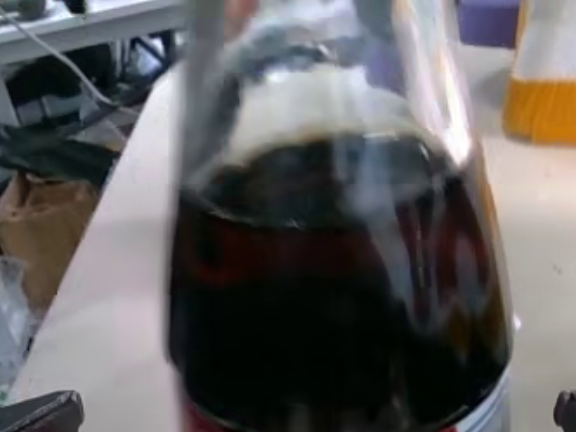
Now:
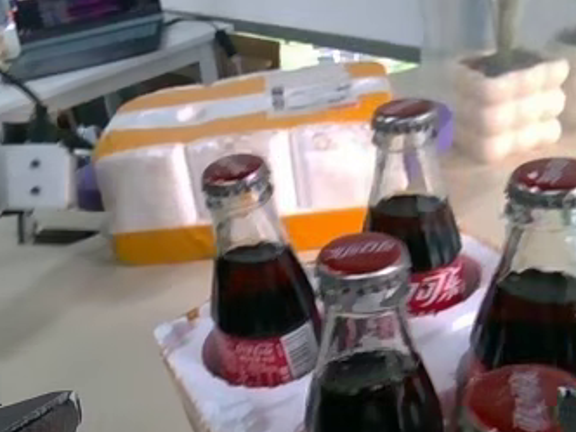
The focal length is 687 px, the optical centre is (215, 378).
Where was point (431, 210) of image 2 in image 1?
out of view
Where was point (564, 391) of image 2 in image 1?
on the gripper
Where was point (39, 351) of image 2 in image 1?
hidden
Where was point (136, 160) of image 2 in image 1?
out of view
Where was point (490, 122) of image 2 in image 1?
out of view
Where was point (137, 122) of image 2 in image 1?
out of view
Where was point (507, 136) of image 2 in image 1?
out of view
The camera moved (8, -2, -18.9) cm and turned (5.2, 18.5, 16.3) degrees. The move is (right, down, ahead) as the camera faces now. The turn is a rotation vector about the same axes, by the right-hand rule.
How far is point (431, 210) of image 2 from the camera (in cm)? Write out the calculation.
Same point in image 1: out of view, so can't triangulate
Estimated depth ≈ 31.7 cm
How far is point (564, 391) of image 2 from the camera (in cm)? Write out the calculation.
Same point in image 1: it moves with the camera, so can't triangulate
Estimated depth ≈ 10.0 cm
